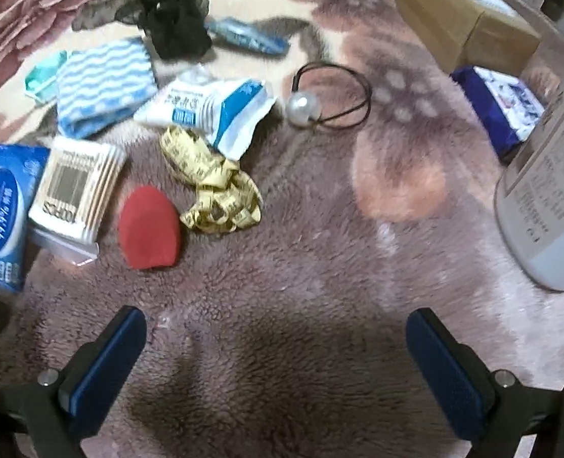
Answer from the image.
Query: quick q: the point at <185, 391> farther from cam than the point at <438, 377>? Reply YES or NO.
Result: YES
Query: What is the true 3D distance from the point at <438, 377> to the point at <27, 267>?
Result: 10.5 inches
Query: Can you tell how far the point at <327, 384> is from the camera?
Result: 5.3 inches
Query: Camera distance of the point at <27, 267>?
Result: 7.1 inches
